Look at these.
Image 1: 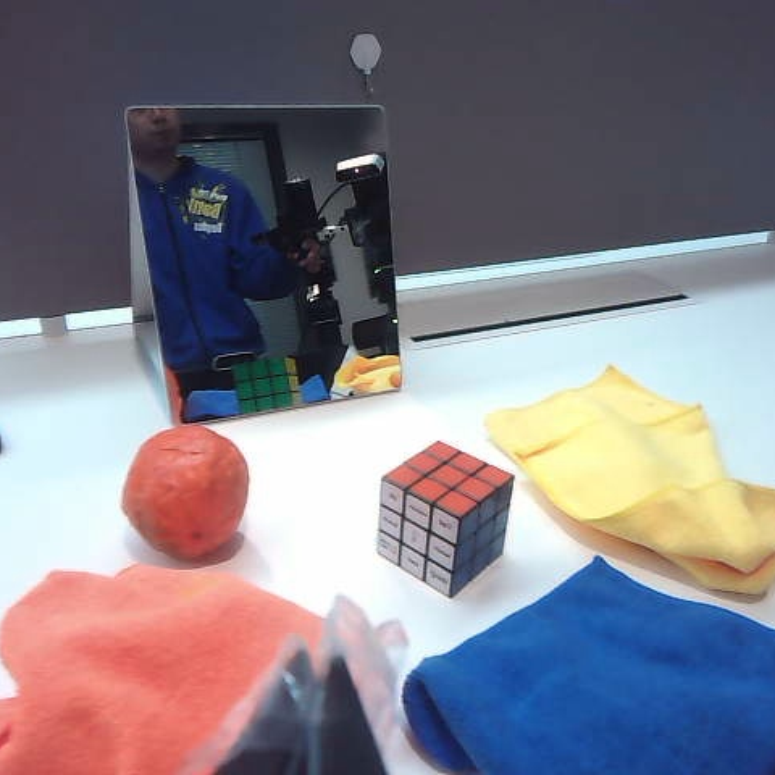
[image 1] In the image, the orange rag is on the left.
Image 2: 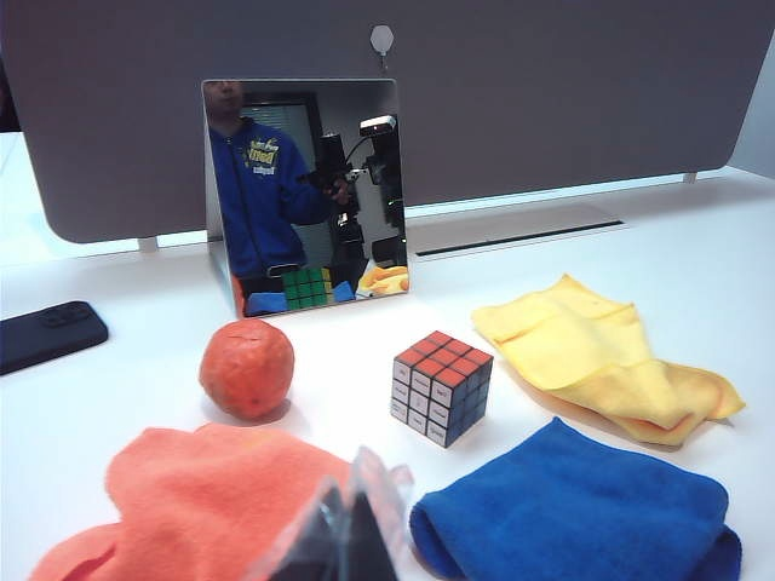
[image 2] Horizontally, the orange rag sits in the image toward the left.
